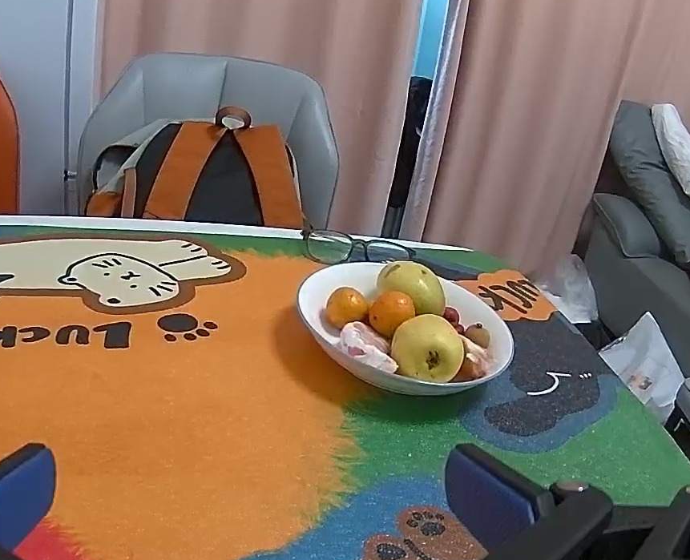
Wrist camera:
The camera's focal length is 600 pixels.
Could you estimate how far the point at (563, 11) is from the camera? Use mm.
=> 1822
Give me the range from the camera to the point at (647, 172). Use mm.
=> 2102
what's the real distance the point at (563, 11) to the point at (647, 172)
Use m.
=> 0.708
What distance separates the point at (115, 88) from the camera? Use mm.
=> 998
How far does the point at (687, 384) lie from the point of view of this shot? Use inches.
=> 48.4
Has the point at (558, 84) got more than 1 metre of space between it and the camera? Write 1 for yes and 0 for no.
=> 1
